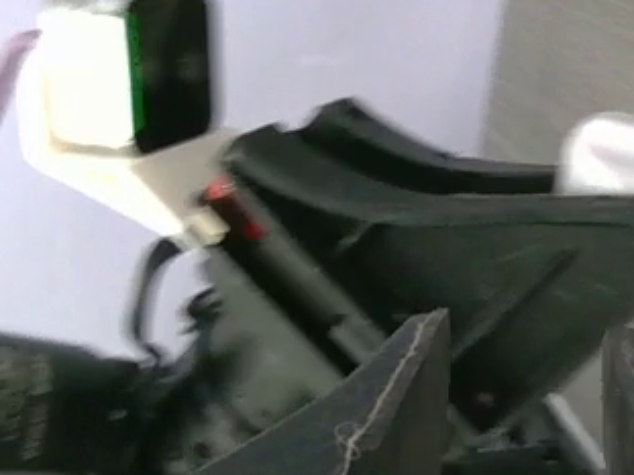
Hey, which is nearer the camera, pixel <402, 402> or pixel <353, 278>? pixel <402, 402>
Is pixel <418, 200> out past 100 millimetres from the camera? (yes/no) Yes
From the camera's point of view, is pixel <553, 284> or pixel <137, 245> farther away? pixel <137, 245>
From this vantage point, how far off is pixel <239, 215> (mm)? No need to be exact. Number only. 234
